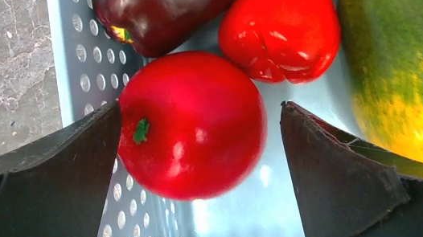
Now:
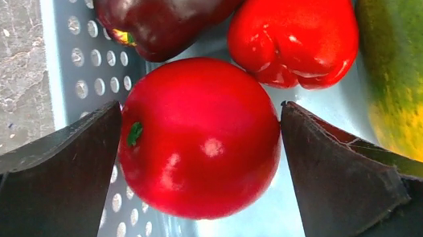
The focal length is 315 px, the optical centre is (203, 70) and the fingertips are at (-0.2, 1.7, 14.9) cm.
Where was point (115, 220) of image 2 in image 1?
[116, 209]
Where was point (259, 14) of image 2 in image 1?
[248, 13]
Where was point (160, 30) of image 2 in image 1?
[155, 26]
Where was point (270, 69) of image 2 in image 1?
[258, 64]
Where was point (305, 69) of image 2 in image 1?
[290, 63]
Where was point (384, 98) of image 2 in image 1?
[364, 90]
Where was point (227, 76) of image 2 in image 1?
[219, 69]
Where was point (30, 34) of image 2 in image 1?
[32, 35]
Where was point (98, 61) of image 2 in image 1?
[99, 58]
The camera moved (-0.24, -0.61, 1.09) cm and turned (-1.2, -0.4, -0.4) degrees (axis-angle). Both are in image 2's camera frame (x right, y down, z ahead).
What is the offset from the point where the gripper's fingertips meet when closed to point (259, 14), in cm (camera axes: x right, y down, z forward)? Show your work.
In image 1: (248, 13)
Lens distortion: small
With the camera's turn undone = (248, 13) rotated by (1.2, 0.4, 0.4) degrees = (251, 6)
Disparity in x = 251 − 259 = -8 px, too small to triangulate
Estimated depth ≈ 14.7 cm
Right of the camera = (x − centre x) × depth / focal length = (259 − 203) × 14.7 / 315 = 2.6 cm
Down from the camera = (y − centre y) × depth / focal length = (14 − 70) × 14.7 / 315 = -2.6 cm
From the fingertips = (right, down, depth) − fingertips = (2.6, -2.6, 14.7) − (-0.2, 1.7, 14.9) = (2.8, -4.3, -0.2) cm
Between the fingers? no
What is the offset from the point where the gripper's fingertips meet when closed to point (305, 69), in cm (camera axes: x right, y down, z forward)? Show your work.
In image 1: (290, 63)
Lens distortion: small
With the camera's turn undone = (290, 63) rotated by (1.2, 0.4, 0.4) degrees = (293, 57)
Disparity in x = 293 − 305 = -12 px
Pixels from centre = 293 − 203 = 90 px
Depth = (focal length × move right − pixels from centre × move ahead) / disparity = (315 × (-0.24) − 90 × 1.09) / (-12) = (-75.6 − 98.1) / (-12) = -173.7 / (-12) = 14.5 cm
Right of the camera = (x − centre x) × depth / focal length = (305 − 203) × 14.5 / 315 = 4.7 cm
Down from the camera = (y − centre y) × depth / focal length = (69 − 70) × 14.5 / 315 = 0.0 cm
From the fingertips = (right, down, depth) − fingertips = (4.7, 0.0, 14.5) − (-0.2, 1.7, 14.9) = (4.9, -1.7, -0.4) cm
Between the fingers? maybe
